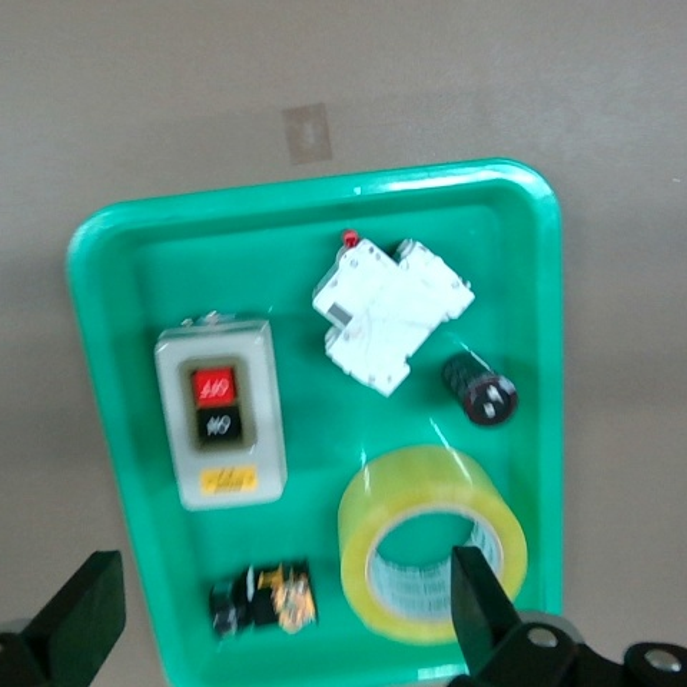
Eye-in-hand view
Input: Panning which way, left or right, would bring the green tray located at column 159, row 261 through the centre of the view before it exits?
Output: Left
Input: Suppose a hand presses on the camera-view left side of the white breaker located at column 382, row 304 and shoves it sideways; will the white breaker go away from the gripper or toward the gripper?
Output: Away from the gripper
Input: Zoomed in at the bottom of this image and scrolling up, which of the tape or the white breaker comes into view first?
Output: The tape
Input: If the photo is cropped starting at the lower edge, would the white breaker be removed before the tape?
Output: No
